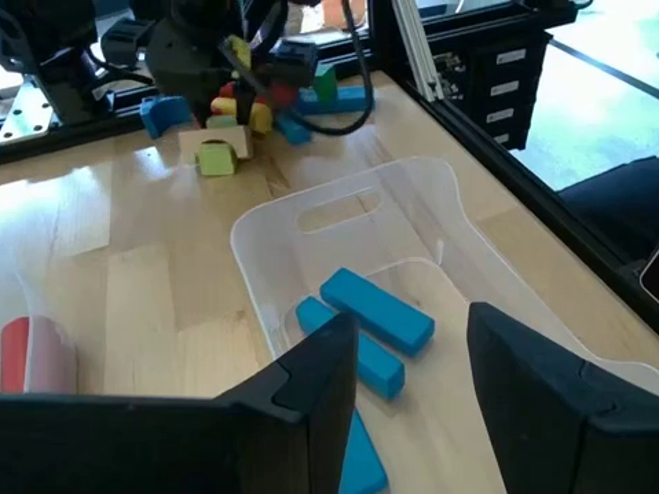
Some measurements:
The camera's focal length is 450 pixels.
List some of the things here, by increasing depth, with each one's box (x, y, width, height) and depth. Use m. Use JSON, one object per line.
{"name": "red block", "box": [0, 316, 30, 78], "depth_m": 0.269}
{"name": "blue wooden block", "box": [321, 268, 114, 88], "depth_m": 0.274}
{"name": "green block", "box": [195, 142, 42, 34], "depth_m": 0.406}
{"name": "blue wooden block", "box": [275, 114, 36, 32], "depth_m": 0.457}
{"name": "black drawer cabinet", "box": [435, 32, 117, 118], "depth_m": 0.627}

